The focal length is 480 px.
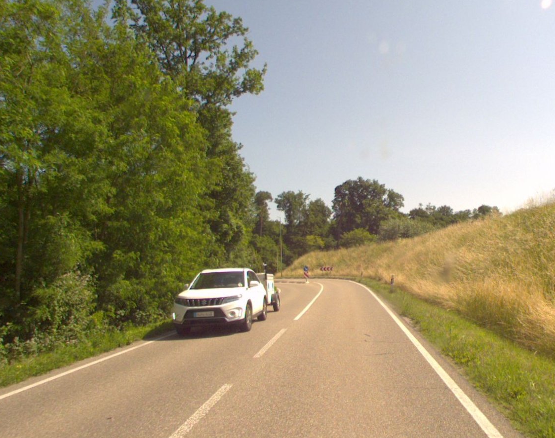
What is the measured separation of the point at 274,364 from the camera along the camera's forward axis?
7432mm

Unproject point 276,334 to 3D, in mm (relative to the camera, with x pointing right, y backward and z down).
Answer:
(22, -10848, 2609)

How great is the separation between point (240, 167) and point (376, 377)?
30206mm

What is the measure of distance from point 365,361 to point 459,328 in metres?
3.10

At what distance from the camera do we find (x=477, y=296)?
40.8ft

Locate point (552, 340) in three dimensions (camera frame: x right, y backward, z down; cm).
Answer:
(456, -721, 197)

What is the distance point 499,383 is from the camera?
5.16 m

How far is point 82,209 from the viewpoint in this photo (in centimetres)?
1402

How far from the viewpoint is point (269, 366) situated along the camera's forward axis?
23.8 feet

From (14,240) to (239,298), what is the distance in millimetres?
7576

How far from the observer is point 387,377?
6098 mm

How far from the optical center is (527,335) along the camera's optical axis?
8.41 m

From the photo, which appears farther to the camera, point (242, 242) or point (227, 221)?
point (242, 242)

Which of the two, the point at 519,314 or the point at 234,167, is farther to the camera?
the point at 234,167

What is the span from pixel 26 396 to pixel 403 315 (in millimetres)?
9900

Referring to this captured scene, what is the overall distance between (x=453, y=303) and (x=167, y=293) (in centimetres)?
1106

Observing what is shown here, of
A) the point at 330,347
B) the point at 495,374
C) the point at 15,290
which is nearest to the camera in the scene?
the point at 495,374

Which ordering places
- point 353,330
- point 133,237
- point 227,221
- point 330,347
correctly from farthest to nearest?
point 227,221
point 133,237
point 353,330
point 330,347

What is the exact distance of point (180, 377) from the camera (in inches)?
274

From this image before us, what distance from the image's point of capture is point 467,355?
6799 mm

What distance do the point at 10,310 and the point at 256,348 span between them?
7.38 m

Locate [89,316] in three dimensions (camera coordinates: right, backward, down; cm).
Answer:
(-583, -1610, 313)
